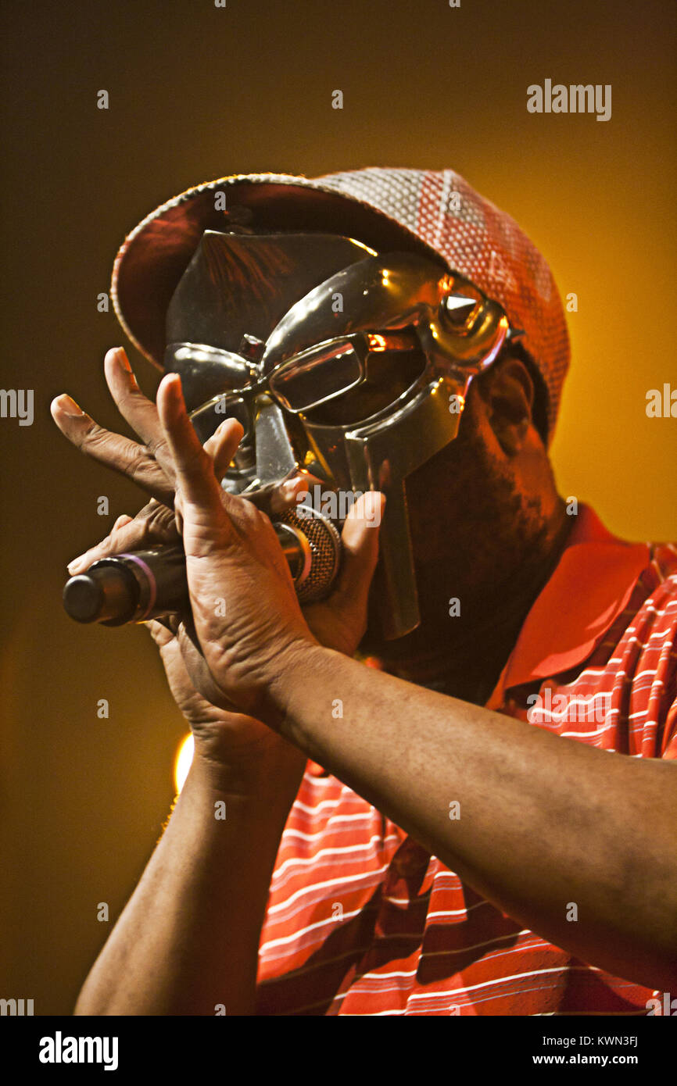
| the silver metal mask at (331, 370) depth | 0.81 m |
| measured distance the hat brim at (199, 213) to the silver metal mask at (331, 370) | 0.16 m |
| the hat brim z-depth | 0.87 m |
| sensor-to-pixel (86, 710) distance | 1.03 m |
